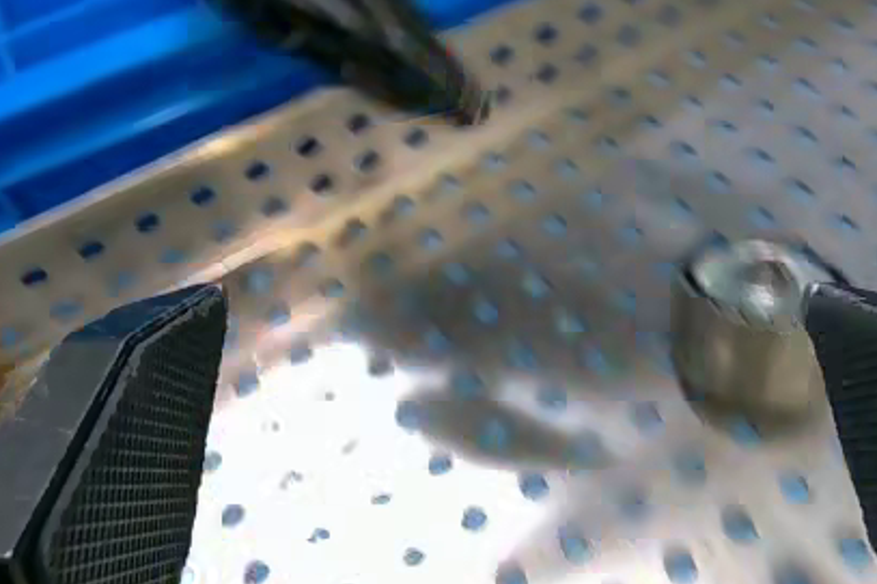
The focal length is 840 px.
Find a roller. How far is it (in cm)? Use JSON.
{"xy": [750, 324], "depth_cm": 16.7}
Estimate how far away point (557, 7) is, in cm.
23.2
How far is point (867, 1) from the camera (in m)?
0.265
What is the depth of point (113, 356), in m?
0.075
